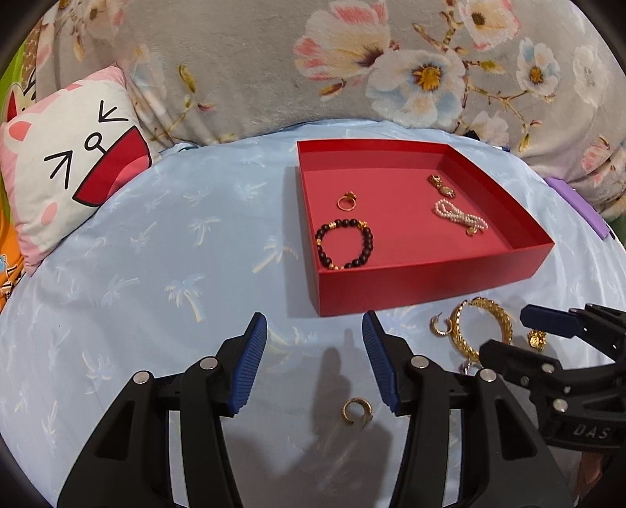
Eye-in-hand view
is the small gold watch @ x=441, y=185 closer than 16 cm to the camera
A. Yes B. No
B
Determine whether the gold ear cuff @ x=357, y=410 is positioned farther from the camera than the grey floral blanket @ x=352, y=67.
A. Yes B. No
B
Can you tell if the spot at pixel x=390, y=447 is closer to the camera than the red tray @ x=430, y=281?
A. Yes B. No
A
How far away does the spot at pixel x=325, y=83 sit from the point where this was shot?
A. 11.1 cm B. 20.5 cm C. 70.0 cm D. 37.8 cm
D
